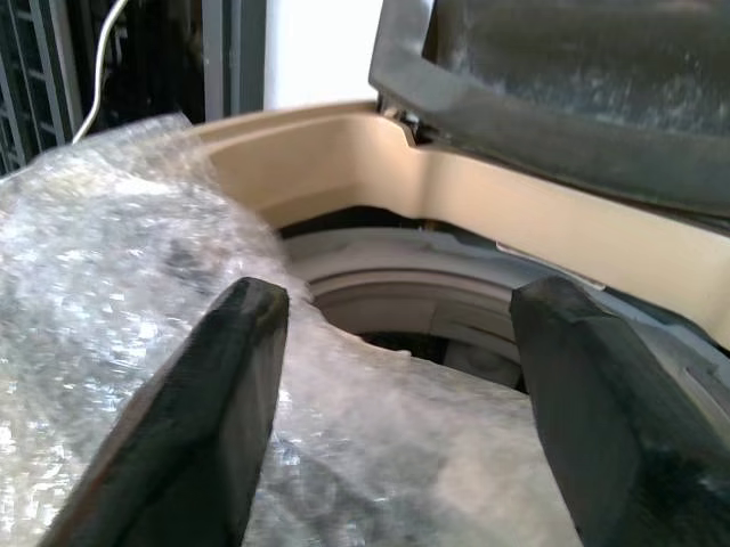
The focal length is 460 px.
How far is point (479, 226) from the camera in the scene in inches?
17.22

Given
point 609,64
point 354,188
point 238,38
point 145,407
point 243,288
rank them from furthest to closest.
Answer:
point 238,38
point 354,188
point 609,64
point 243,288
point 145,407

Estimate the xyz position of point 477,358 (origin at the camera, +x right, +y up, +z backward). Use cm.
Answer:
(12.8, -10.4, -52.9)

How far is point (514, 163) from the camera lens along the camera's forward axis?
0.404 m

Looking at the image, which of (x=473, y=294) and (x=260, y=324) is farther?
(x=473, y=294)

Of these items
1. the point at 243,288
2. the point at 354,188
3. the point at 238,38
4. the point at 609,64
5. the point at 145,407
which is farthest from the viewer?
the point at 238,38

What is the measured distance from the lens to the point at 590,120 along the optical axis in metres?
0.359

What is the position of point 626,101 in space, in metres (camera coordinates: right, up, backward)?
(0.195, 0.124, -0.345)

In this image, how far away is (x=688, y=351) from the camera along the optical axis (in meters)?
0.357

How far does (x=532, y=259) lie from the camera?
42.4 centimetres

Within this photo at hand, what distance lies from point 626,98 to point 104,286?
1.199 feet

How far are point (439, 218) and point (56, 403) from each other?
36.6 centimetres

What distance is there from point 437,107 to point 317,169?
12.2 centimetres

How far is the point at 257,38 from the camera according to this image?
729 mm

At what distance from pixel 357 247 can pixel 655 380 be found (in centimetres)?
41.2

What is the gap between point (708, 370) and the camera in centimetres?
34.3

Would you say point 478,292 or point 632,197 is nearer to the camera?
point 632,197

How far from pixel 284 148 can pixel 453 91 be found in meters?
0.158

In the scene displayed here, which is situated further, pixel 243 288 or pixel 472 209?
pixel 472 209

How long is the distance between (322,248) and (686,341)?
1.044ft

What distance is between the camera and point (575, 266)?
39.9 centimetres

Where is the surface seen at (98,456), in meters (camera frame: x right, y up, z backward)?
(-0.035, -0.025, -0.060)

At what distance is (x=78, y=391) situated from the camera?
0.471 feet
